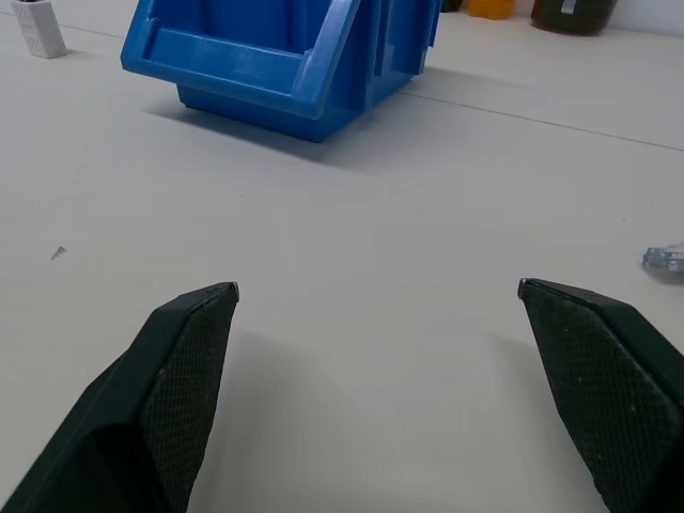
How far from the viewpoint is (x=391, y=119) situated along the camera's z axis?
0.261 m

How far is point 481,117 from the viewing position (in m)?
0.273

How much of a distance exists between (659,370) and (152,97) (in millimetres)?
288

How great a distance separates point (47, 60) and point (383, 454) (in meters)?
0.372

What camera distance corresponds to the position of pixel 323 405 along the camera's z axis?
0.106 m

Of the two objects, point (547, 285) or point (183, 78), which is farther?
point (183, 78)

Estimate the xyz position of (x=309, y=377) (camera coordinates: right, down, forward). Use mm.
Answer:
(-7, 32, 111)

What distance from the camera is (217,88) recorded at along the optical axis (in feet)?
0.680

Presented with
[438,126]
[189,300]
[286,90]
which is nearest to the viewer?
[189,300]

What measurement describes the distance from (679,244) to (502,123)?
13.1 centimetres

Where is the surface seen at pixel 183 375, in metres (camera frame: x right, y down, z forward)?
(-0.025, 0.020, 0.069)

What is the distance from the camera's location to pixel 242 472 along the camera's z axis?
9.0 centimetres

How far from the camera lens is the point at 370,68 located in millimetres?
212

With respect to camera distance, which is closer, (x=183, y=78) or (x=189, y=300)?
(x=189, y=300)

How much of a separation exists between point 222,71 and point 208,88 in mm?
12

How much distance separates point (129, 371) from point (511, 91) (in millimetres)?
333

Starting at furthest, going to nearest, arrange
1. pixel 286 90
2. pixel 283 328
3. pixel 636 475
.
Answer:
pixel 286 90 → pixel 283 328 → pixel 636 475

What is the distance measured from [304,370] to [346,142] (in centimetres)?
15.0

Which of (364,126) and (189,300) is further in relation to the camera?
(364,126)

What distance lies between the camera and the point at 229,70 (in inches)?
7.99

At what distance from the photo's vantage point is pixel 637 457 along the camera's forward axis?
0.063 m

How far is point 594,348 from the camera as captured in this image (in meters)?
0.073

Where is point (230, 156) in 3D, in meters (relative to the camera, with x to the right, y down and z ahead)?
(-0.054, -0.050, 0.214)
